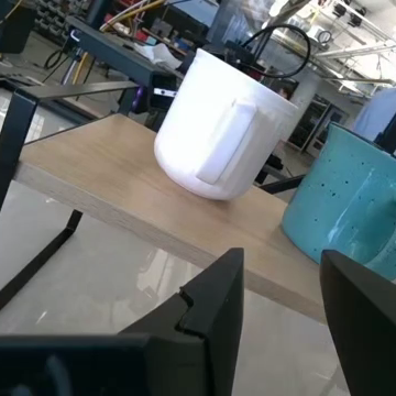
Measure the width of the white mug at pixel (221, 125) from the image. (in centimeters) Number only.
8.1
